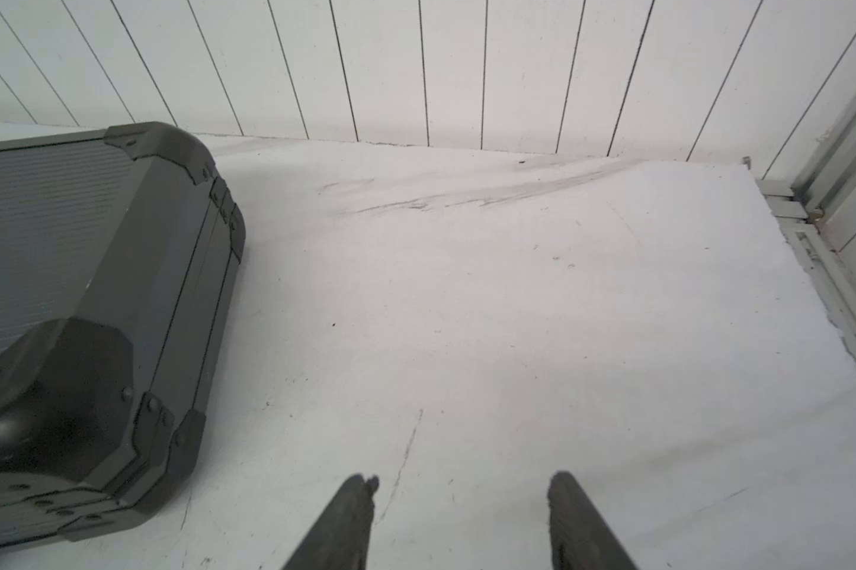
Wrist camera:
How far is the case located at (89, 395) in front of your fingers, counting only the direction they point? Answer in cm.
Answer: 4.9 cm more.
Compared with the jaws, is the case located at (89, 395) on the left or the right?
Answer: Left, no doubt.
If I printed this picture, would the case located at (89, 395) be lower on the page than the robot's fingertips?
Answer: No.
